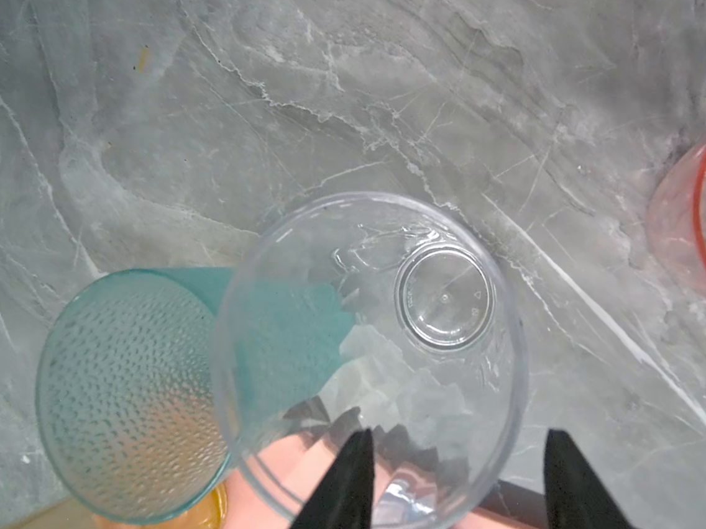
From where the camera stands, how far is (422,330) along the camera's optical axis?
24.6cm

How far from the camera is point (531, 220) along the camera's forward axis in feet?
0.727

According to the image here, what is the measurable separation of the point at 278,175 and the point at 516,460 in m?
0.212

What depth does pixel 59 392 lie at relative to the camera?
17.8 cm

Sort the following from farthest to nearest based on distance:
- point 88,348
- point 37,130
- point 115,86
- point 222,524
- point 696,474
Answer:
point 37,130, point 115,86, point 222,524, point 696,474, point 88,348

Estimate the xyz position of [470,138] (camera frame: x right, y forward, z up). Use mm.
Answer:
(70, 232, 69)

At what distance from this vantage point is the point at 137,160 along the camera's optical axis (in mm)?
315

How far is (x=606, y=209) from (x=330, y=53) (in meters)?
0.189

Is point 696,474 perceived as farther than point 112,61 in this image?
No

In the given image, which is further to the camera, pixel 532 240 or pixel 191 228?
pixel 191 228

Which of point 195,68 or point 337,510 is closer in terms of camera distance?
point 337,510

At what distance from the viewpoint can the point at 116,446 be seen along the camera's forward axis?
0.171m

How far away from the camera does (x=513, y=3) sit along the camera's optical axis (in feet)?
0.718

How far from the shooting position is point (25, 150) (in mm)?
346

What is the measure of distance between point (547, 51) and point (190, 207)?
0.242 metres

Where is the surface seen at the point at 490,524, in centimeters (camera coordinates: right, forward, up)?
(7.8, 23.5, -13.4)

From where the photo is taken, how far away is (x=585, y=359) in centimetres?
21.4

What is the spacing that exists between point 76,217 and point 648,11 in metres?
0.383

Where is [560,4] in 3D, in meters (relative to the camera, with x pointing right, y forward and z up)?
(0.119, 0.209, 0.142)

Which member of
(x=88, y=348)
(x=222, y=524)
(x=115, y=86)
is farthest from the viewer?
(x=115, y=86)

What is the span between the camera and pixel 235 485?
29.0 cm

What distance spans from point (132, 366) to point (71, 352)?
0.080ft

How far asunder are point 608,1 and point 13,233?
414mm
